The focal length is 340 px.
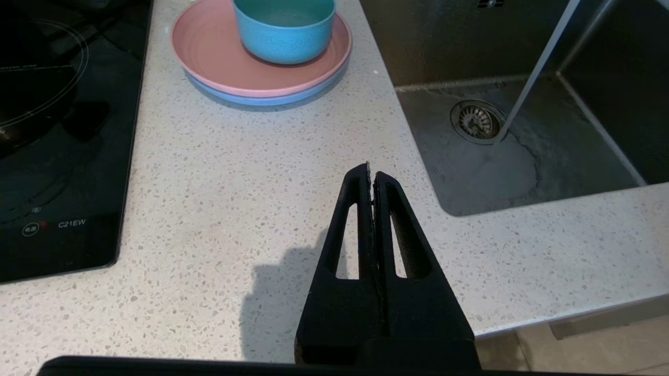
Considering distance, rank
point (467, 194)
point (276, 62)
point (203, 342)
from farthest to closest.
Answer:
point (467, 194), point (276, 62), point (203, 342)

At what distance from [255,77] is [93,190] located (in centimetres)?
18.3

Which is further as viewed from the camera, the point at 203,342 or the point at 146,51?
the point at 146,51

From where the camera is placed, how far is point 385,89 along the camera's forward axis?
0.364m

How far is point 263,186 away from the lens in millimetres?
289

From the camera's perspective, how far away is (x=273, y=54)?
0.350 m

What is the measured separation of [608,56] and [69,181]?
0.840m

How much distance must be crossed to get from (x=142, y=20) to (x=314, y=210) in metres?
0.329

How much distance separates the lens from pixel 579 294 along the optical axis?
260mm

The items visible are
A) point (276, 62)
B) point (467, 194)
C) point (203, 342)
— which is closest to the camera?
point (203, 342)

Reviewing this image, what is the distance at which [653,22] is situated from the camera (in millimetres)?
560

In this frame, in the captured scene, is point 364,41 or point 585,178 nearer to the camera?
point 364,41

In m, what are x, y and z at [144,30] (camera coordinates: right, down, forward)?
(-0.223, -0.190, 0.389)

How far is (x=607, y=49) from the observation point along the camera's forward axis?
2.074ft

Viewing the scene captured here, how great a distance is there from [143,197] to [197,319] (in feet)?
0.373

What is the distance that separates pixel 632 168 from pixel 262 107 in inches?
25.42

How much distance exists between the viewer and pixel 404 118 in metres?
0.342

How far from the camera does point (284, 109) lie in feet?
1.108

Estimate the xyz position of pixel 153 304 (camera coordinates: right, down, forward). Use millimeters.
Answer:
(-127, 75, 234)

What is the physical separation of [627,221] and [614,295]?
0.083 meters

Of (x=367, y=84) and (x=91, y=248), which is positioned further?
(x=367, y=84)

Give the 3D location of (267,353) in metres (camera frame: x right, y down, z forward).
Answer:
(-0.046, 0.103, 0.222)

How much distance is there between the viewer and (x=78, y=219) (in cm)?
26.0
